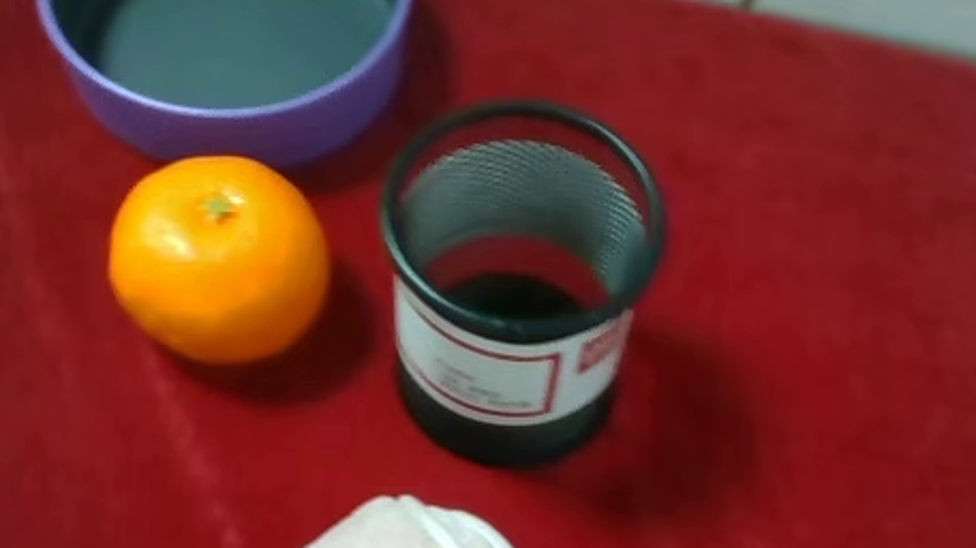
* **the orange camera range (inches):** 17
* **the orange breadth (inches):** 3
